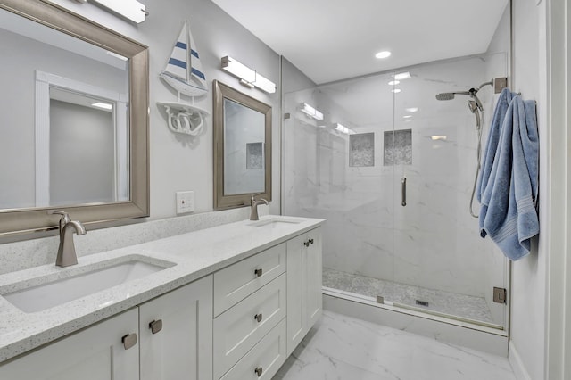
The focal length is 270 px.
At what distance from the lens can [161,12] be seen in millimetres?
1438

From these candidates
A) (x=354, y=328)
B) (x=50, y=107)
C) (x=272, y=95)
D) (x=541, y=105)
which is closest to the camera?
(x=50, y=107)

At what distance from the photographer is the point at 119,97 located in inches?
48.9

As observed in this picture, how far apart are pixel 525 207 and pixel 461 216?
1.21 metres

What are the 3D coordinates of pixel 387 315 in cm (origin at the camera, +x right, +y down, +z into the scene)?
(82, 101, 213)

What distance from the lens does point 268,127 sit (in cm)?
241

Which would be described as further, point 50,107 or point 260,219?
point 260,219

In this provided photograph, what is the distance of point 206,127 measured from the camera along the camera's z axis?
1753 millimetres

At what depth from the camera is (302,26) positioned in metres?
2.09

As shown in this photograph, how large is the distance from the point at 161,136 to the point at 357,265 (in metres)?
2.32

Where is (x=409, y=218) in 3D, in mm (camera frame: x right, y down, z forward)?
(1227, 288, 2643)

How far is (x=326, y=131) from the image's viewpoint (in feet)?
9.65

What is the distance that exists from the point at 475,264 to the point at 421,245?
0.45m

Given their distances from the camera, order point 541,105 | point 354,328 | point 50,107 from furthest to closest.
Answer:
point 354,328 > point 541,105 > point 50,107

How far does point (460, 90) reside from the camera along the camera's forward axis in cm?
237

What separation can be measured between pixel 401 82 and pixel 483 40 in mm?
697

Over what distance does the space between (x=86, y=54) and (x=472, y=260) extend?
3071 millimetres

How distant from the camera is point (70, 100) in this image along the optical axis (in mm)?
1079

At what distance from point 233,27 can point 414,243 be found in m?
2.49

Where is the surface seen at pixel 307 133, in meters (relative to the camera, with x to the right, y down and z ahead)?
(0.24, -0.62, 2.90)

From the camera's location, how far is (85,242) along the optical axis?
1.12 metres

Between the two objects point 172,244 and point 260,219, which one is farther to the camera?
point 260,219

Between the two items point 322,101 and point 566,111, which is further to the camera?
point 322,101
